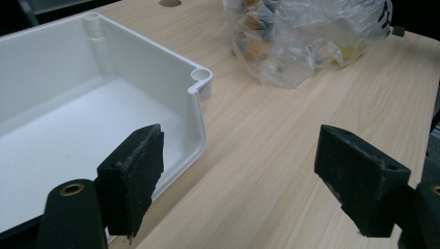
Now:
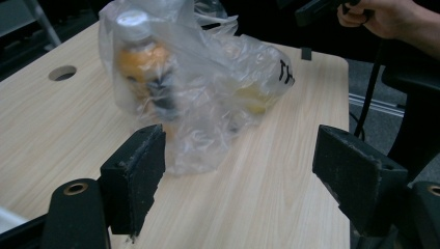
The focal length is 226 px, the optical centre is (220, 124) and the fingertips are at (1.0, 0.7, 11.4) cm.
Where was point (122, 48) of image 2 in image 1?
out of view
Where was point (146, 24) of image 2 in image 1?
out of view
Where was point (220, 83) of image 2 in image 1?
[318, 13]
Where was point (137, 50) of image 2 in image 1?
out of view
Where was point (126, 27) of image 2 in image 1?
out of view
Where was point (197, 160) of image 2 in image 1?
[280, 76]
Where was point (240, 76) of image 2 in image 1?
[340, 9]
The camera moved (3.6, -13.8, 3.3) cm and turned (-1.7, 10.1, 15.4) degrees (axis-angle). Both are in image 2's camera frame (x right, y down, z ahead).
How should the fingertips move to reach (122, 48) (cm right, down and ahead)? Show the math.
Match in image 1: out of view, so can't triangulate
Depth: about 22.5 cm
Right of the camera = (x - centre x) * depth / focal length = (122 - 220) * 22.5 / 226 = -9.8 cm
Down from the camera = (y - centre y) * depth / focal length = (48 - 124) * 22.5 / 226 = -7.6 cm
Offset = (right, down, depth) - fingertips = (-9.8, -7.6, 22.5) - (1.0, 0.7, 11.4) = (-10.8, -8.3, 11.1) cm
If I closed now, would that point be between the fingertips? no
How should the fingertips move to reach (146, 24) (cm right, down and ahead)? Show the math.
Match in image 1: out of view, so can't triangulate
Depth: about 21.6 cm
Right of the camera = (x - centre x) * depth / focal length = (146 - 220) * 21.6 / 226 = -7.1 cm
Down from the camera = (y - centre y) * depth / focal length = (24 - 124) * 21.6 / 226 = -9.6 cm
Offset = (right, down, depth) - fingertips = (-7.1, -9.6, 21.6) - (1.0, 0.7, 11.4) = (-8.1, -10.3, 10.2) cm
If I closed now, would that point be between the fingertips? no
